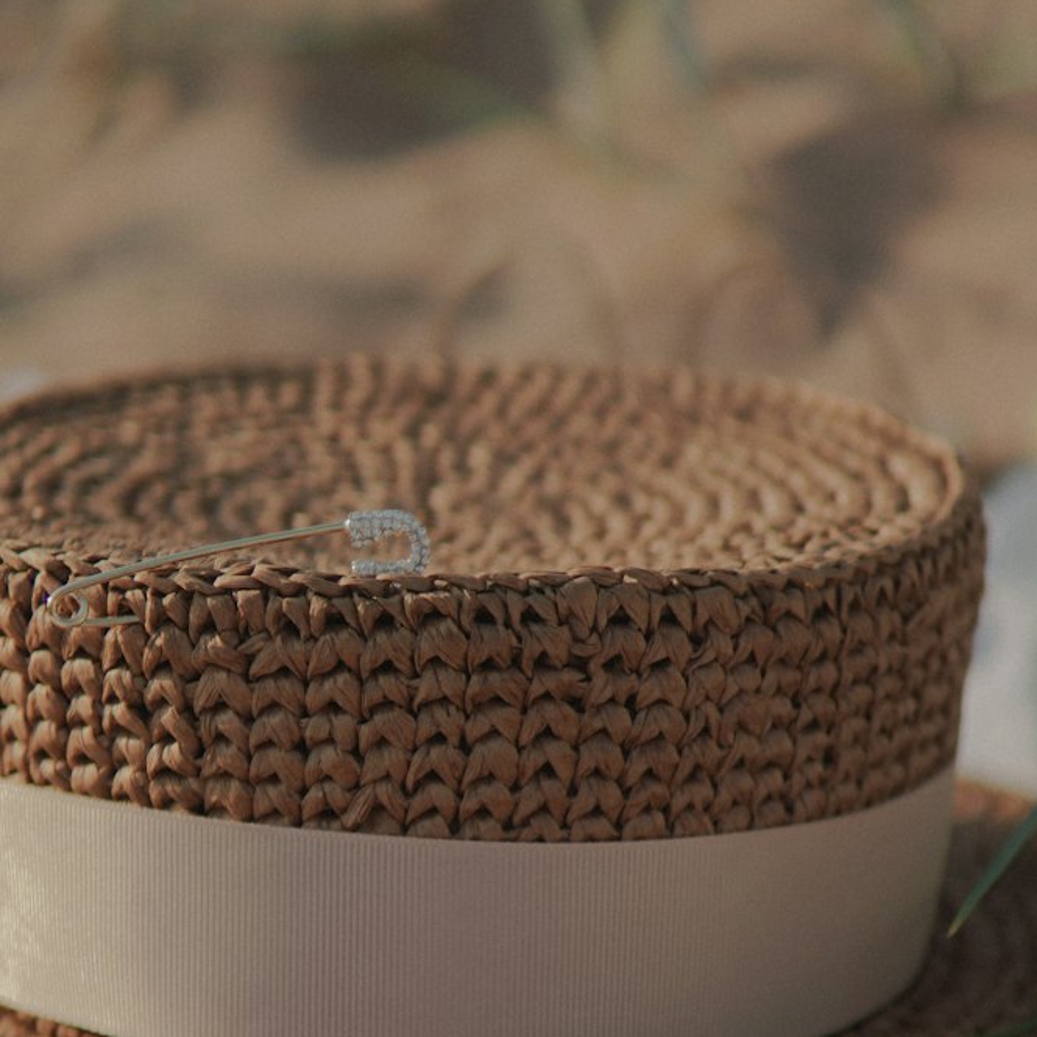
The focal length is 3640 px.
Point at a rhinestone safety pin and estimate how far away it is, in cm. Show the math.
Location: (248, 545)
Edges: (41, 599), (424, 529)
Span in pixels = sqrt((424 - 41)^2 + (599 - 529)^2) = 389 px
Real span: about 6.7 cm
Depth = focal length * real span / span in pixels = 3640 * 6.7 / 389 = 62.7 cm
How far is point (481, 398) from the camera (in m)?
0.769
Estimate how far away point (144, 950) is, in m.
0.630
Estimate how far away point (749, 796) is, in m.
0.641
